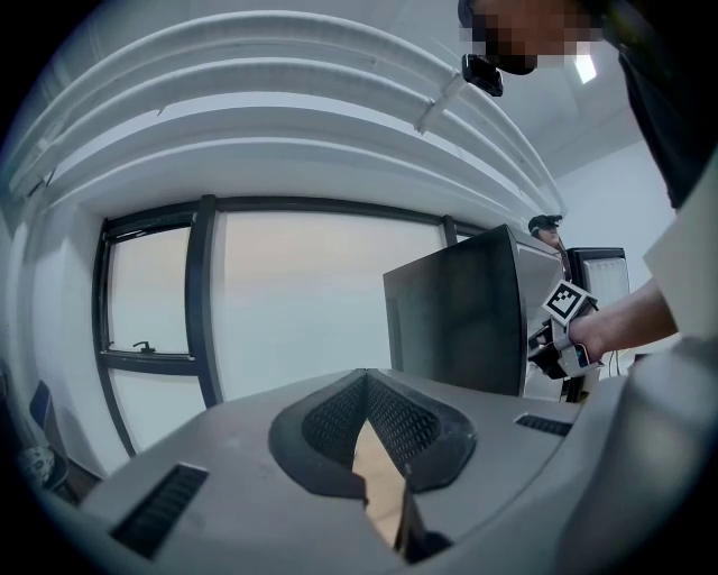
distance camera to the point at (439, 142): 749 mm
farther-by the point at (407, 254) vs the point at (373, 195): 163 mm
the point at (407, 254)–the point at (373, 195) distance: 435 mm
